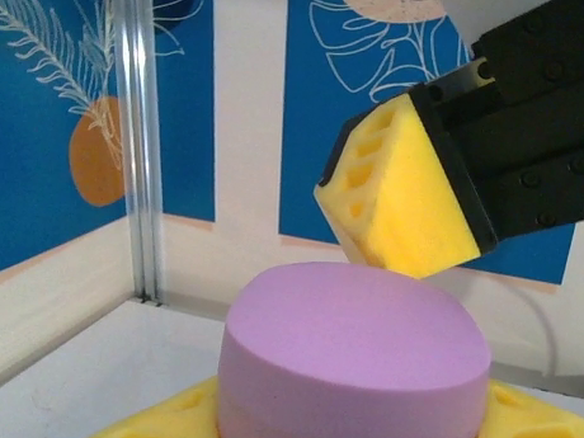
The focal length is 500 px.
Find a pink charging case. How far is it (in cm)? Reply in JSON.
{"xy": [356, 366], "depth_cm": 6.0}
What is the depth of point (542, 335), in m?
0.708
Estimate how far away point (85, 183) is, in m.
0.712
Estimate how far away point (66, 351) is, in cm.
66.8
